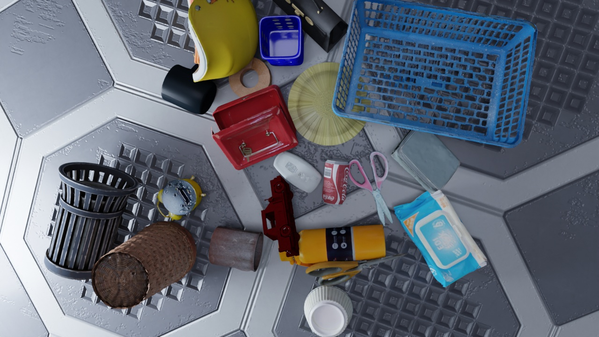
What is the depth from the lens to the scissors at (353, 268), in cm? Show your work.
Edge pixels: (308, 267), (401, 256)
True span across the view ≈ 20.6 cm
Span in pixels = sqrt((401 - 308)^2 + (267 - 256)^2) = 94 px
Focal length ≈ 430 px
Depth = focal length * true span / span in pixels = 430 * 20.6 / 94 = 94.2 cm
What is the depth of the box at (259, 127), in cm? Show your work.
Edge pixels: (213, 139), (288, 109)
True span across the view ≈ 17.5 cm
Span in pixels = sqrt((288 - 213)^2 + (139 - 109)^2) = 81 px
Depth = focal length * true span / span in pixels = 430 * 17.5 / 81 = 92.9 cm
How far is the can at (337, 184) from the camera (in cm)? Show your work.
Edge pixels: (337, 160), (334, 204)
True span across the view ≈ 9.8 cm
Span in pixels = sqrt((337 - 334)^2 + (204 - 160)^2) = 44 px
Depth = focal length * true span / span in pixels = 430 * 9.8 / 44 = 95.8 cm
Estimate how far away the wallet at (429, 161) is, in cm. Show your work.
Edge pixels: (404, 137), (449, 180)
True span across the view ≈ 13.2 cm
Span in pixels = sqrt((449 - 404)^2 + (180 - 137)^2) = 62 px
Depth = focal length * true span / span in pixels = 430 * 13.2 / 62 = 91.5 cm
